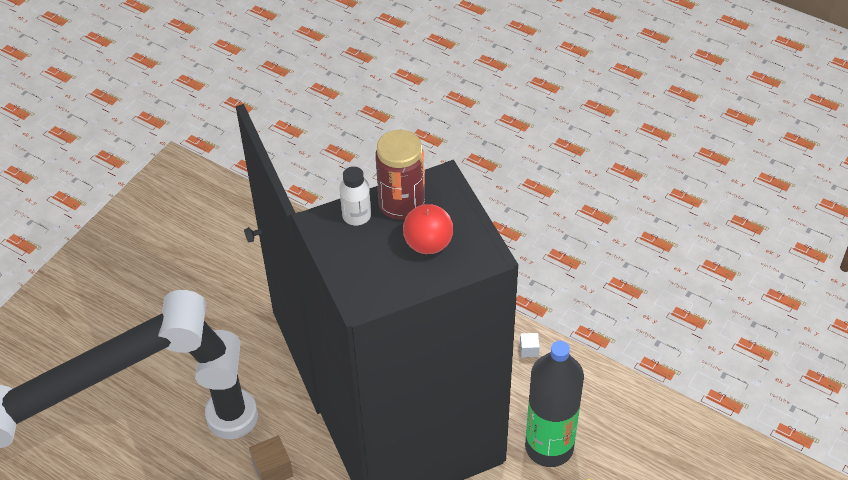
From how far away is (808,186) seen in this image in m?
3.874

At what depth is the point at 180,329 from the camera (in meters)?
2.134

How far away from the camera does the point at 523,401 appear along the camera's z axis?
243.4 centimetres

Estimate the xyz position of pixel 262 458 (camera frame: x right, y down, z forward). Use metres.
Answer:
(-0.282, 0.381, 2.304)

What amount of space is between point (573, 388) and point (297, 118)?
2111 mm

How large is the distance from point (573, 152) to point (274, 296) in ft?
5.646

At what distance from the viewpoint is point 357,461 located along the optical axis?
7.171ft

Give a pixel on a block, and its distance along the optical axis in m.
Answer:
(529,344), 2.473 m

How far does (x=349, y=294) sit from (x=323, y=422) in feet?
1.949

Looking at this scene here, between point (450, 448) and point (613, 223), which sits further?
point (613, 223)

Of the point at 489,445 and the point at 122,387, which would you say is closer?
the point at 489,445

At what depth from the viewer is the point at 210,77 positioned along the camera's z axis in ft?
13.790

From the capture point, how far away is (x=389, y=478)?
2.216m

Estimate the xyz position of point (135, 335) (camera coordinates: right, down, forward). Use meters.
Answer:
(-0.469, 0.155, 2.147)

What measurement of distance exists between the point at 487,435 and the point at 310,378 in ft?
1.100

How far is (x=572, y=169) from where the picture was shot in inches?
154.78

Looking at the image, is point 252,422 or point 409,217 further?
point 252,422

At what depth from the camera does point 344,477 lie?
2.342 meters
